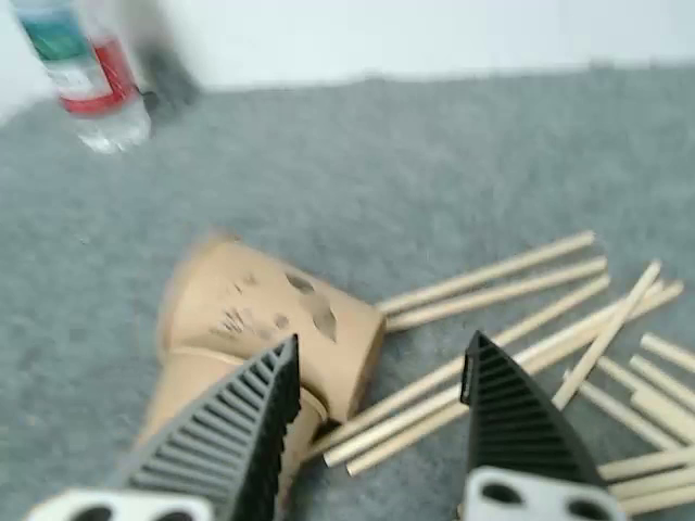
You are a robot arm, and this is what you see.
Input: Camera-to-plastic bottle at (80, 76) range? Give it in centimeters. Reply in plain English.
Output: Around 37.1 cm.
Input: Camera-to-pixel (420, 150) range? Give it in centimeters. Reply in plain English.
Output: Around 36.1 cm.
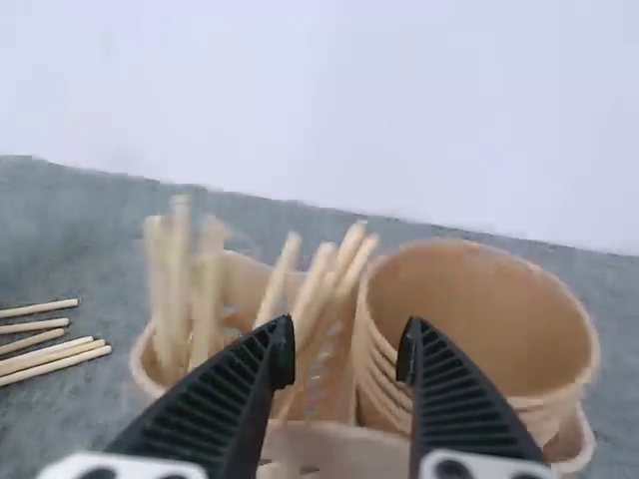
Input: Camera-to-pixel (208, 14) range? Give it in centimeters. Reply in plain English.
Output: Around 42.2 cm.
Input: Camera-to-pixel (587, 113) range? Give it in centimeters. Reply in plain English.
Output: Around 46.1 cm.
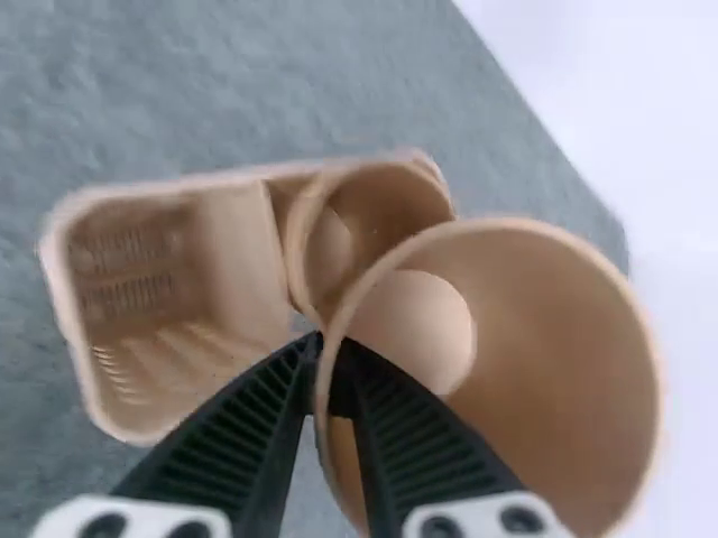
Input: Camera-to-basket at (147, 291) range? Give it in centimeters. Reply in plain English.
Output: Around 29.8 cm.
Input: Camera-to-pixel (448, 491) range? Give it in centimeters. Reply in plain English.
Output: Around 8.2 cm.
